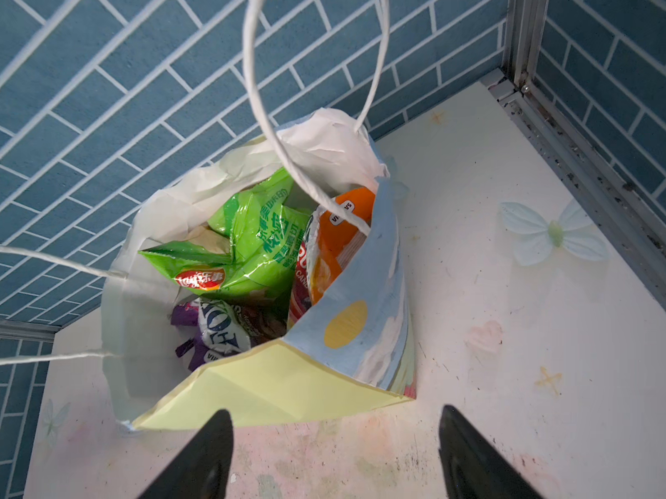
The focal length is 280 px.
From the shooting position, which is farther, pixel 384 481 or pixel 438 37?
pixel 438 37

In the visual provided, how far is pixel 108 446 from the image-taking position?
52.0cm

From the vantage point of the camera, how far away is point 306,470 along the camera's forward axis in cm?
35.8

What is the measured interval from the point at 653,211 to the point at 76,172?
789 mm

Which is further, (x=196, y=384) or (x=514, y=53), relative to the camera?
(x=514, y=53)

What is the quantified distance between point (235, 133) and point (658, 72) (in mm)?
491

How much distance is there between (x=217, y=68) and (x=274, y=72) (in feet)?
0.240

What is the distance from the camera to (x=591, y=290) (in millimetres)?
306

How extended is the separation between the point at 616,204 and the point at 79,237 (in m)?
0.854

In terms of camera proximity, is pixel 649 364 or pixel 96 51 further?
pixel 96 51

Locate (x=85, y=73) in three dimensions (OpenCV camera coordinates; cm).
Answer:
(-29.2, -19.4, 33.9)

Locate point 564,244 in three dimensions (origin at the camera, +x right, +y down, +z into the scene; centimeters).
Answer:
(27.0, -0.6, 33.1)

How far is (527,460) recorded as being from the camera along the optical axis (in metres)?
0.277

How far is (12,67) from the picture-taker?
31.8 cm

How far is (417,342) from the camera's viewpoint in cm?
35.7

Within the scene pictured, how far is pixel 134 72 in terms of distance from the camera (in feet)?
1.150

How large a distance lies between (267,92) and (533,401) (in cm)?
48.4

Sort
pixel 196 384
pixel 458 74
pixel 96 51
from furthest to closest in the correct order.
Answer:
pixel 458 74
pixel 96 51
pixel 196 384

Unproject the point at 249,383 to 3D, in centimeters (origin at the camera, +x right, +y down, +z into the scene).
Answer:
(-4.9, 7.4, 16.3)

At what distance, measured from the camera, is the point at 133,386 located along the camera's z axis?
0.197 m

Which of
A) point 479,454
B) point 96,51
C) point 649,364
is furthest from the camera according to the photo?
point 96,51

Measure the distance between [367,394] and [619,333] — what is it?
27.0 centimetres

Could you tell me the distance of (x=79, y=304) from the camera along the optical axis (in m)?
0.702
